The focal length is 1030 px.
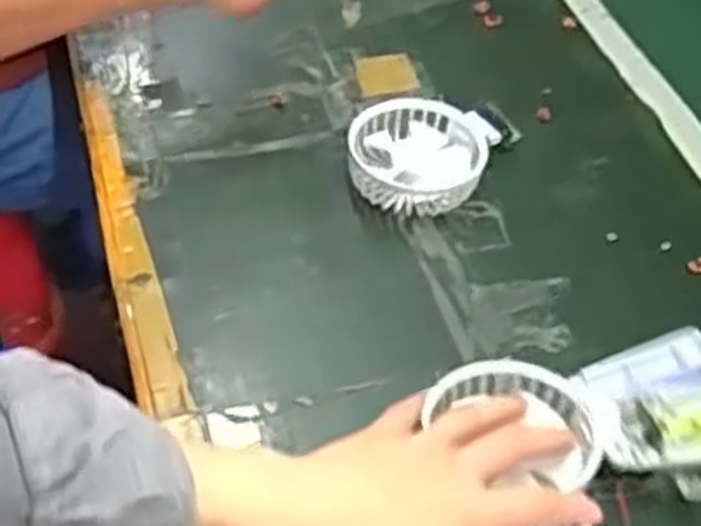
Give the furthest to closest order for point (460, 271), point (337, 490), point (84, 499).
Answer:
point (460, 271), point (337, 490), point (84, 499)

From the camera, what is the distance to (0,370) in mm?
420

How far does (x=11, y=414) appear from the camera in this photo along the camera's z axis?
0.405 meters

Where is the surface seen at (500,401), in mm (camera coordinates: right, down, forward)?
(78, 73, 548)

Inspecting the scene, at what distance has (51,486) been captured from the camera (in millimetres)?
400

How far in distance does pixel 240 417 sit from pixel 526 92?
35.2cm

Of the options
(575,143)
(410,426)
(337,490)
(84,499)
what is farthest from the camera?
(575,143)

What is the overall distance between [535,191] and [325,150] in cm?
14.5

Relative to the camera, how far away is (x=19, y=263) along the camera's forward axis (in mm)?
1056

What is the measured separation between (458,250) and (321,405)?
15.5cm

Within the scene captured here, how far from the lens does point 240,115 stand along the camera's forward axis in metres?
0.745

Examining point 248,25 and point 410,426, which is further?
point 248,25

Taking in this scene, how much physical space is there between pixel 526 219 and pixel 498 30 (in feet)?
0.686

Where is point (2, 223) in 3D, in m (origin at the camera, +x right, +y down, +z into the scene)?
(-0.354, -0.041, 1.029)

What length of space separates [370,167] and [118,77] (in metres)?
0.212

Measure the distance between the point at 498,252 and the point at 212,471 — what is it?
0.295m

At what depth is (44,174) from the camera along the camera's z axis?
3.047 feet

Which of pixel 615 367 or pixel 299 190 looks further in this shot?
pixel 299 190

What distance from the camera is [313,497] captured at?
0.458m

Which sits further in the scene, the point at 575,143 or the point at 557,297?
the point at 575,143

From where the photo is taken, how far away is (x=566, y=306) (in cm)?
64.9

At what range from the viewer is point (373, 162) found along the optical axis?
699 mm

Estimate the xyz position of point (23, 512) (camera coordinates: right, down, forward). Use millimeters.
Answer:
(-133, 101, 404)
